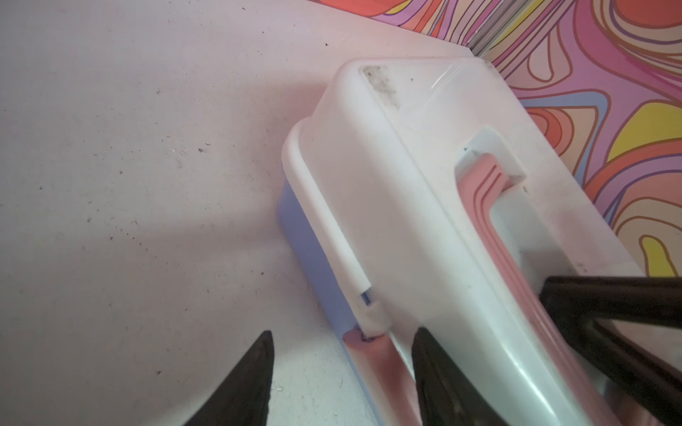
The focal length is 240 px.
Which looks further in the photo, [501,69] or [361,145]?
[501,69]

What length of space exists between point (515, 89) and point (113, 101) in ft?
2.23

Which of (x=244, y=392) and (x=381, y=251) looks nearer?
(x=244, y=392)

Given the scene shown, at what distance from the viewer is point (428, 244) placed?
0.252ft

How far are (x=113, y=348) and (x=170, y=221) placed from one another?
0.07 metres

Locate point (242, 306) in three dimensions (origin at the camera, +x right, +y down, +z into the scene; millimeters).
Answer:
(-66, 60, 157)

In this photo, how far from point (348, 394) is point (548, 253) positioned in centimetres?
14.6

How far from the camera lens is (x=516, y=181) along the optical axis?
0.386ft

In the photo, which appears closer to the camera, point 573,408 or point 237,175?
point 573,408

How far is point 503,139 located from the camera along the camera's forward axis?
0.408 feet

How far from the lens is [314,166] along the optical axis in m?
0.10

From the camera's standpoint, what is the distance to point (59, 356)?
11.6cm

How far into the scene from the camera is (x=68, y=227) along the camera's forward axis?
135 millimetres

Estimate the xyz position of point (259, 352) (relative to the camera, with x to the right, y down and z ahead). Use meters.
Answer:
(-0.028, 0.044, 0.079)

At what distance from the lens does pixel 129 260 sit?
0.14m

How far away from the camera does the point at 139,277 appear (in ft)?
0.46

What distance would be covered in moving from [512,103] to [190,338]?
9.31 inches

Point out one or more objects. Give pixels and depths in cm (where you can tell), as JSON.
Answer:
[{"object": "pink handle", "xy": [478, 190], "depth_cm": 10.6}, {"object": "pink latch", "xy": [373, 365]}]
